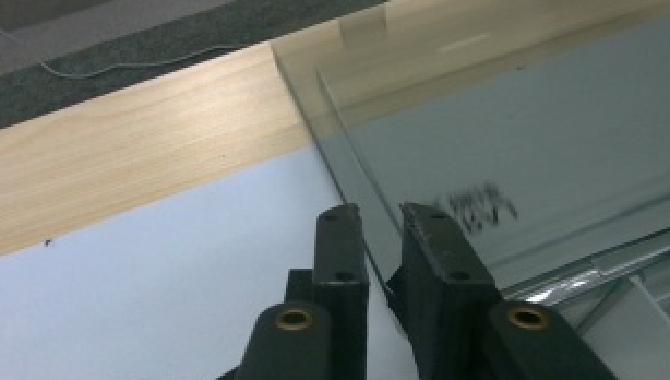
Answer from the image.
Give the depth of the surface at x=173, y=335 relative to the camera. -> 15.2 cm
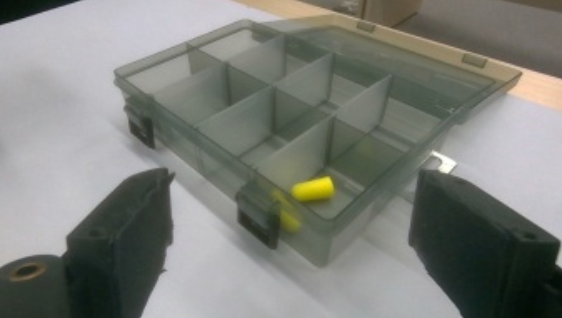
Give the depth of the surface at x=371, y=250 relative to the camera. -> 19.6 cm
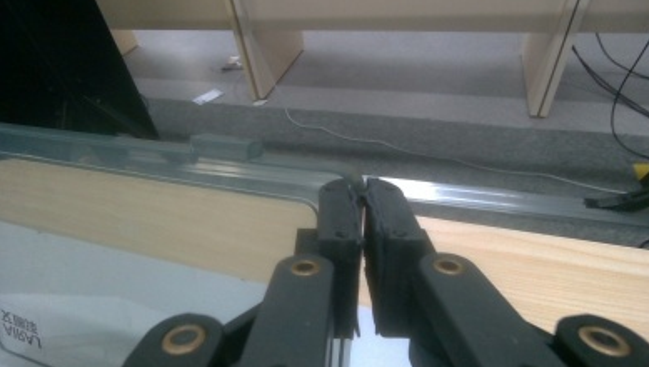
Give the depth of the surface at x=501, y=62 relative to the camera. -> 177.0 cm
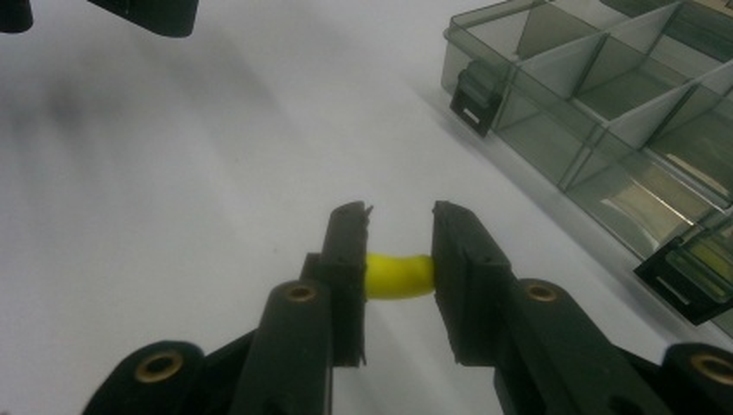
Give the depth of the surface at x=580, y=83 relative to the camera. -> 21.0 cm
